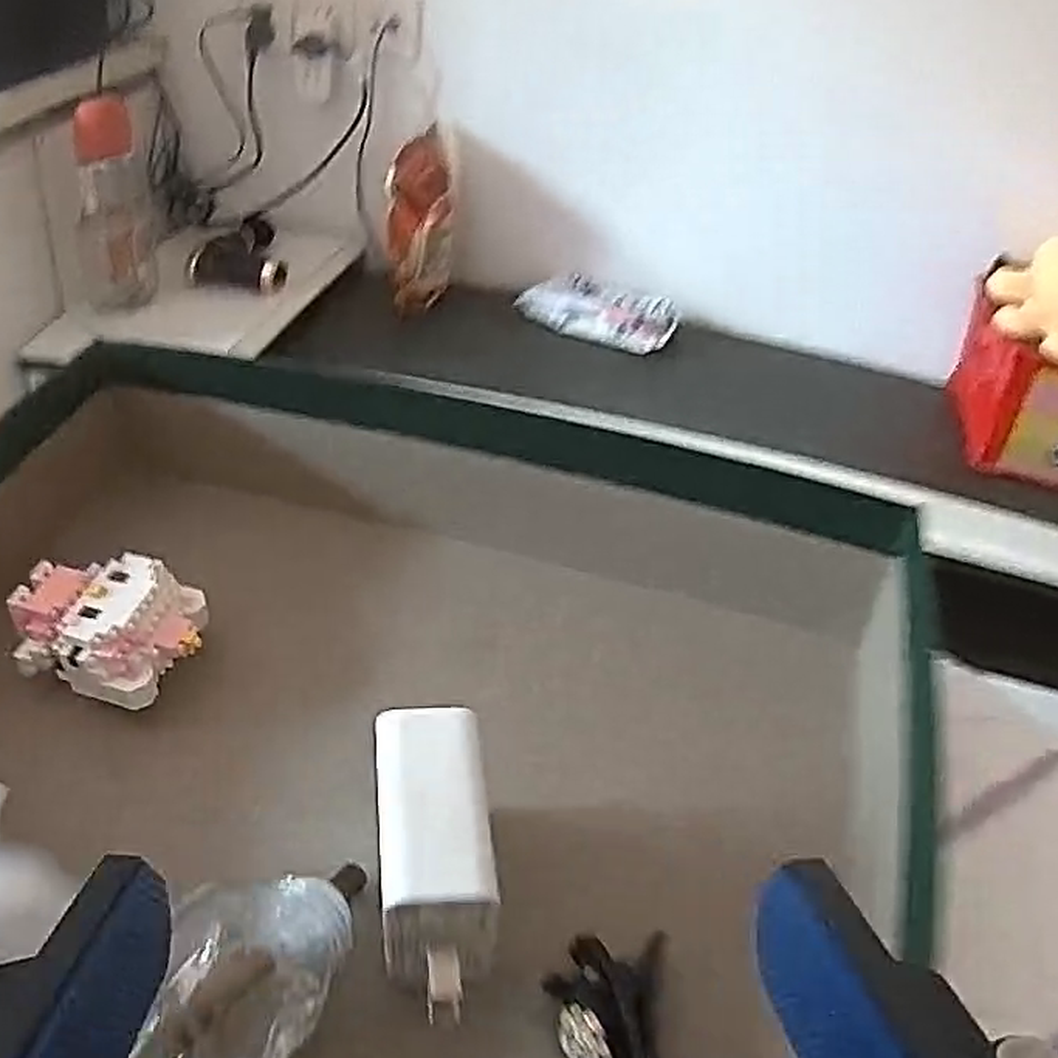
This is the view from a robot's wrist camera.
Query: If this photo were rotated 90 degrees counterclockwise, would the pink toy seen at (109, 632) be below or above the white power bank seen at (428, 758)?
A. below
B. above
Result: A.
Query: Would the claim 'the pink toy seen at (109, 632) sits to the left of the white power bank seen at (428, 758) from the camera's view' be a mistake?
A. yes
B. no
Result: B.
